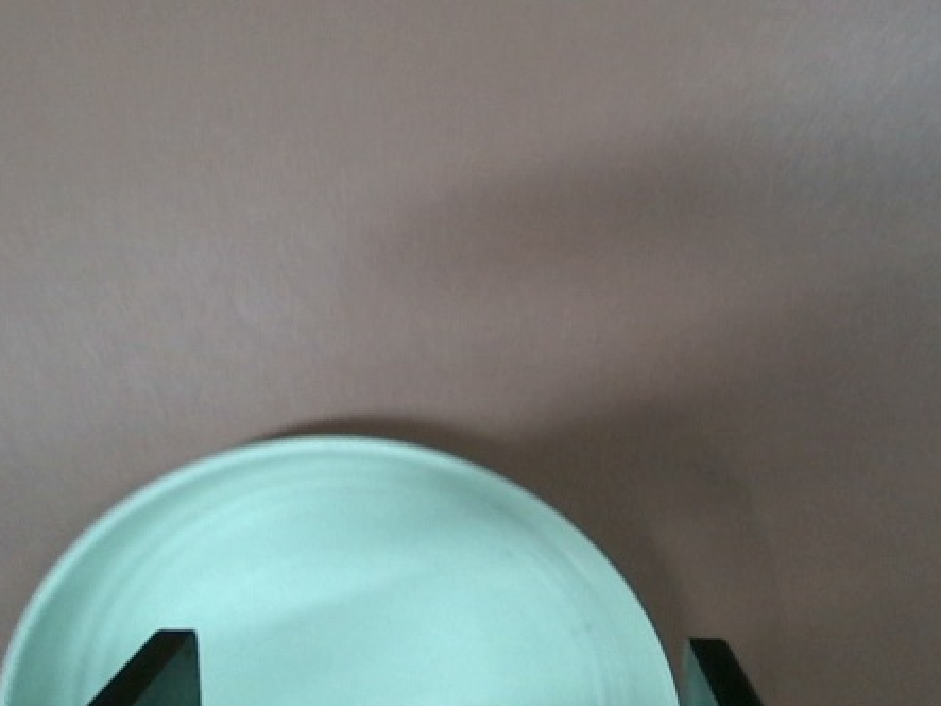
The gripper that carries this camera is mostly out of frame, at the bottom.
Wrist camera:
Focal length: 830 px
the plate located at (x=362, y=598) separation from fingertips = 3.6 in.
